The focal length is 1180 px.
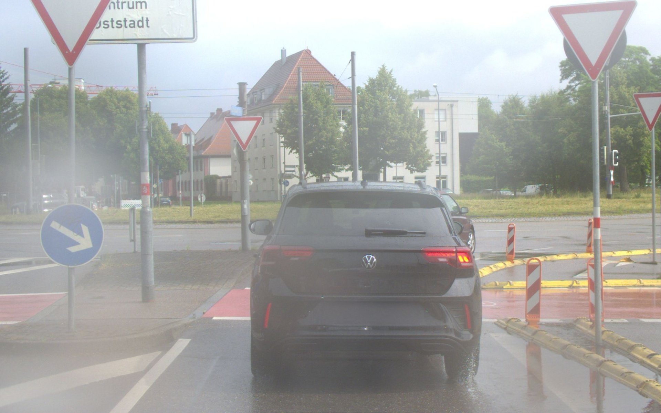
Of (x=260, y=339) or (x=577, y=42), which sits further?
(x=577, y=42)

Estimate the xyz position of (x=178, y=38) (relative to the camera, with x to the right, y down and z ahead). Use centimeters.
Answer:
(-193, -211, 1528)

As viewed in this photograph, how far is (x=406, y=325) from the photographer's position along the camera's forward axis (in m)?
8.28

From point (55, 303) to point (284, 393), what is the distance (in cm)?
846

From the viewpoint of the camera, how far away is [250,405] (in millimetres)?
8304

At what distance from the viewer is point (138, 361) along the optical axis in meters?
10.2

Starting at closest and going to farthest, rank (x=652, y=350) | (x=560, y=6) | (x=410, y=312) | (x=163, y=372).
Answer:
(x=410, y=312)
(x=163, y=372)
(x=652, y=350)
(x=560, y=6)

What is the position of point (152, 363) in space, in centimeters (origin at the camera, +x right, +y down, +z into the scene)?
(-151, 138, 1011)

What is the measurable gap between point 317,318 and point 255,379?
63 centimetres

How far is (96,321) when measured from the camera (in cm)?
1294

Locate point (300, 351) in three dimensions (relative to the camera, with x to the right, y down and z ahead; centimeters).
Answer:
(-20, 105, 834)

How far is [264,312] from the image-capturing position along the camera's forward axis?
841cm

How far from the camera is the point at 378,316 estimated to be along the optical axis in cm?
844

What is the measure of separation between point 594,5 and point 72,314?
7269 millimetres

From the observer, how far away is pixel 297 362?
27.6 feet

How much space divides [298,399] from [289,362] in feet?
0.88

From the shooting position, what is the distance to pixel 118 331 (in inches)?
434

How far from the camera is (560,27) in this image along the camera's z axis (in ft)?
37.5

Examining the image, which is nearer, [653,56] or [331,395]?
[331,395]

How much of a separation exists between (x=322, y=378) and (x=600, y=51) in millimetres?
4603

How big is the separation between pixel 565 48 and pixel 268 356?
492 centimetres

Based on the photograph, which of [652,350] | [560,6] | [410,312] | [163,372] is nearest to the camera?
[410,312]

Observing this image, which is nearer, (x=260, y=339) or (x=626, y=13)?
(x=260, y=339)
